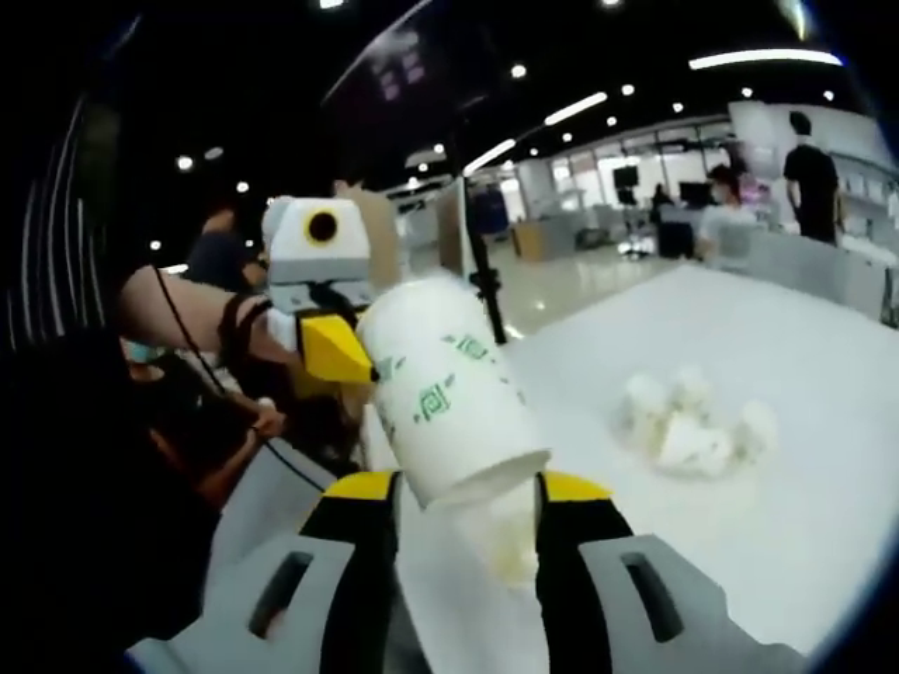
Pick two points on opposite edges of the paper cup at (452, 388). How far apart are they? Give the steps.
True size ≈ 5.4 cm
Opposite edges: (382, 421), (505, 364)
Apparent size = √((505 − 382)² + (421 − 364)²) = 136 px
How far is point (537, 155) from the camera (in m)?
4.875
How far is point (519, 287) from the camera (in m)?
4.215
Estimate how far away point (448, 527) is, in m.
0.296
